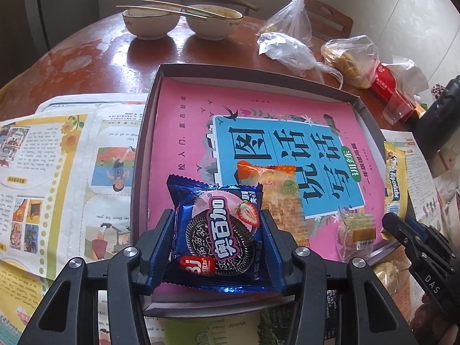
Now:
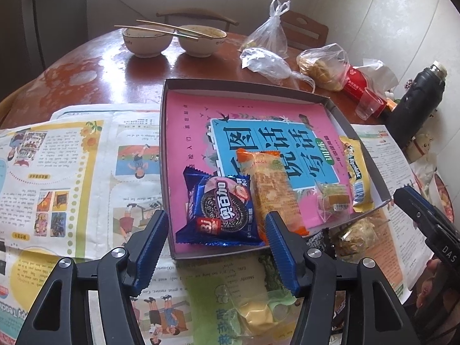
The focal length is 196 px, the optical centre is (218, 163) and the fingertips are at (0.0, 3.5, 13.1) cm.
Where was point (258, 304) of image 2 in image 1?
out of view
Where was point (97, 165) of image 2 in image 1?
[73, 170]
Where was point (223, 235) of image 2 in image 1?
[218, 277]
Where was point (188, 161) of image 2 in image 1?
[177, 173]
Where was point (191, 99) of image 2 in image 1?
[192, 89]
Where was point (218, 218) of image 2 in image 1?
[211, 257]
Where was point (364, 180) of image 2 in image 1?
[401, 203]
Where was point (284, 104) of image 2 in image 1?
[307, 100]
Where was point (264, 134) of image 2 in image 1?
[281, 138]
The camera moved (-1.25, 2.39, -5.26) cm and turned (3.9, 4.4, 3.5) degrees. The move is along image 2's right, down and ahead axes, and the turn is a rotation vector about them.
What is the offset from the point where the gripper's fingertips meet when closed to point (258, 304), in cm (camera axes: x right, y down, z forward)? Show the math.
In image 1: out of view, so can't triangulate
Depth by eye ≈ 12.2 cm
Right of the camera ≈ 3.1 cm
Down from the camera ≈ 11.1 cm
Offset = (right, down, depth) - fingertips = (3.1, 11.1, 12.2) - (0.0, 3.5, 13.1) = (3.1, 7.6, -0.9) cm
Would the fingertips close on that exact spot? no
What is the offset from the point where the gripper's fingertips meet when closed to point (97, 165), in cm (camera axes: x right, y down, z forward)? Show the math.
In image 1: (73, 170)
Lens distortion: too large to triangulate
Depth by eye ≈ 19.1 cm
Right of the camera ≈ -13.7 cm
Down from the camera ≈ 0.2 cm
Offset = (right, down, depth) - fingertips = (-13.7, 0.2, 19.1) - (0.0, 3.5, 13.1) = (-13.7, -3.3, 6.0) cm
Would the fingertips close on that exact spot? no
